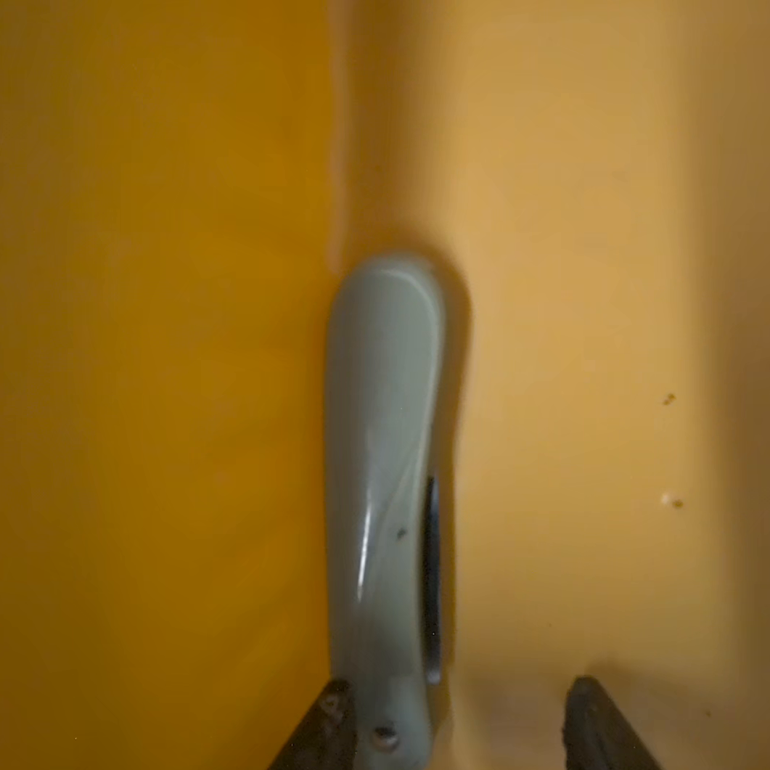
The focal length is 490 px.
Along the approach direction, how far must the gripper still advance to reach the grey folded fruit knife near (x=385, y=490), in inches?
0.6 in

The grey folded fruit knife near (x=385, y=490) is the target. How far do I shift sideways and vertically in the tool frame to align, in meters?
left by 0.012 m, up by 0.038 m

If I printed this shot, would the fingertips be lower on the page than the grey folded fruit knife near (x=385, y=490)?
yes

